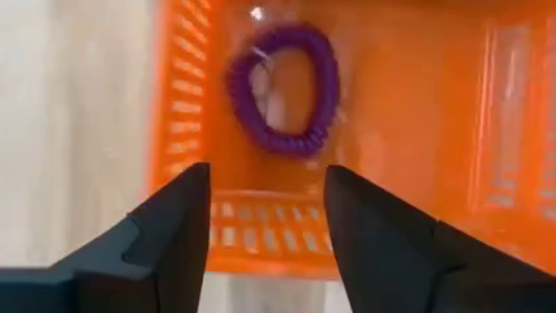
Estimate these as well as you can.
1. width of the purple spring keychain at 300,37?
Approx. 5 cm
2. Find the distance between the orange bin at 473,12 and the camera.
Approx. 19 cm
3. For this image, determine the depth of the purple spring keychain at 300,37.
Approx. 18 cm
